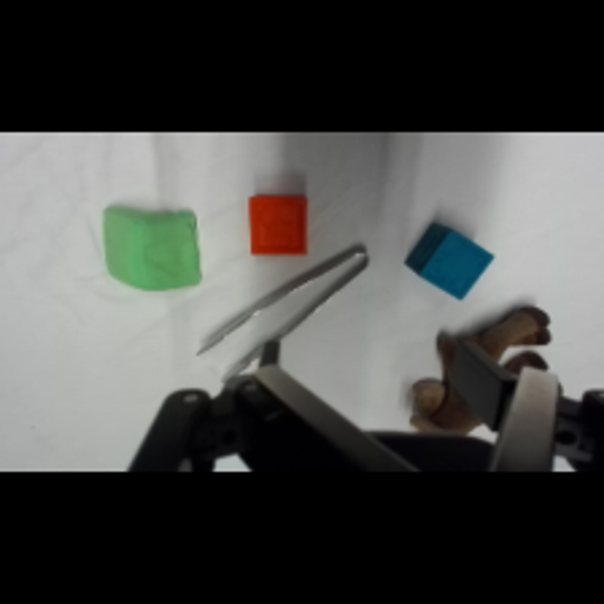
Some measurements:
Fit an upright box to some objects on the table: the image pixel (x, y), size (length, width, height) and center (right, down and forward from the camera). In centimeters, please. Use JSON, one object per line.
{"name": "green block", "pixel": [146, 252], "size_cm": [9.5, 7.9, 4.5], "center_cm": [-16.0, -5.7, 35.1]}
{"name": "blue cube", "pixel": [446, 260], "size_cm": [6.3, 5.6, 4.8], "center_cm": [15.6, -4.6, 35.8]}

